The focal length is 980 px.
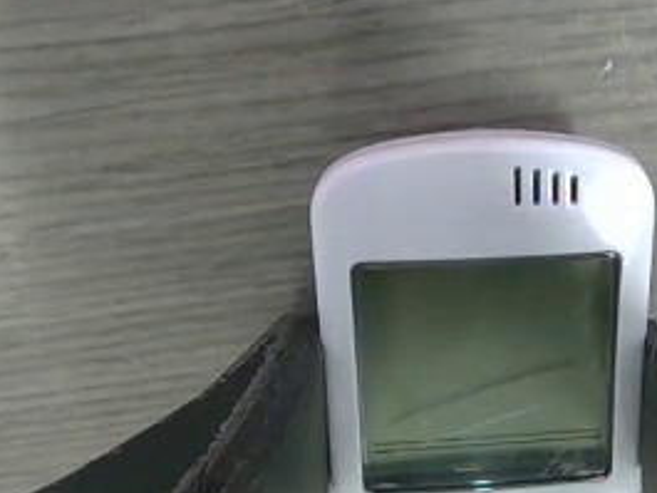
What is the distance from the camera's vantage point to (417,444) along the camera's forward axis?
0.444ft

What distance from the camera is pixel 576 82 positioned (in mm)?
140

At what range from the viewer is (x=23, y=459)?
0.161 m

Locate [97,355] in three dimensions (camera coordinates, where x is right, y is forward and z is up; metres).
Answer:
(-0.034, 0.155, -0.016)

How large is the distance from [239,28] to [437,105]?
0.097 ft

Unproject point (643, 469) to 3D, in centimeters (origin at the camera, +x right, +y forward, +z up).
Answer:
(4.3, 13.0, -3.1)

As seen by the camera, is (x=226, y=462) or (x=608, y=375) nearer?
(x=226, y=462)

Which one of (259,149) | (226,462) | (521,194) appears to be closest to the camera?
(226,462)

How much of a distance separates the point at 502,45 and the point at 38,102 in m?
0.065

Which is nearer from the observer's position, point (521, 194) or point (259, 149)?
point (521, 194)

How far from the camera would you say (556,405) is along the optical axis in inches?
5.19

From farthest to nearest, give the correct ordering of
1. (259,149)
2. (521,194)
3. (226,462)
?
(259,149) > (521,194) > (226,462)

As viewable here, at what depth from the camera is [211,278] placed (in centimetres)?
15.1

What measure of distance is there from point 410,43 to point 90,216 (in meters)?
0.052

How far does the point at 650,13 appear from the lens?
0.137 metres

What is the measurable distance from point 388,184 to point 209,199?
0.033 metres

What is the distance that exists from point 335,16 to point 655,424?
0.231 ft

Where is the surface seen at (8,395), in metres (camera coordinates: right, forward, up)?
(-0.047, 0.157, -0.022)

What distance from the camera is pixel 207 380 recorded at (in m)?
0.157

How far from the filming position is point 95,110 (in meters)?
0.142

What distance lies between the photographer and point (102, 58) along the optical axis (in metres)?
0.140

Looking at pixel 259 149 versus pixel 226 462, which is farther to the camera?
pixel 259 149

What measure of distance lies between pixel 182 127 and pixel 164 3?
0.056ft
